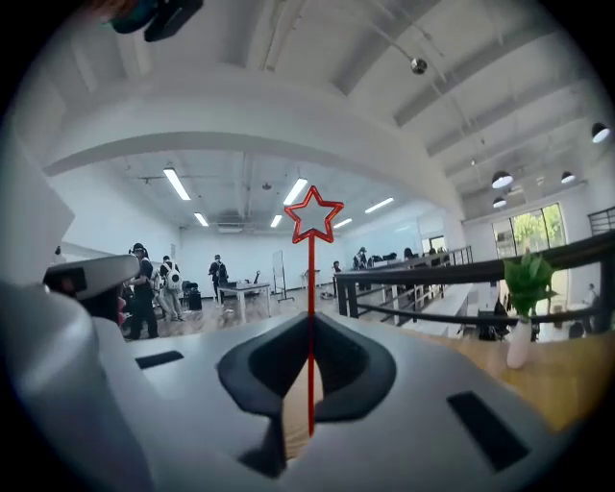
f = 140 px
If I'm looking through this camera, how far away is the spot at (299,149)? Reply in plain English.
The distance between the lens and the spot at (299,149) is 122 centimeters.

Report the depth value at the dark railing at (431,280). Reply in plain English.
Looking through the camera, the dark railing at (431,280) is about 54 centimeters away.

what's the gap in depth from the spot at (214,166) to the spot at (260,272)
Reply in plain English.
Along the viewing axis, the spot at (260,272) lies beyond the spot at (214,166) by 311 centimeters.

Out of the spot at (310,177) and the spot at (350,154), which is closer in? Reply in plain English.
In this photo, of the spot at (310,177) and the spot at (350,154), the one closer to the camera is the spot at (350,154).

Which is the more faraway one, the spot at (337,175) or the spot at (302,112)? Reply in plain English.
As for the spot at (337,175) and the spot at (302,112), the farther away is the spot at (337,175).

Q: distance between the spot at (302,112) and the dark railing at (431,280)? Reply in plain English.
The estimated distance from the dark railing at (431,280) to the spot at (302,112) is 182 centimeters.

how far the spot at (299,149) from the spot at (260,272)
Reply in plain English.
As the crow flies, the spot at (299,149) to the spot at (260,272) is 548 centimeters.

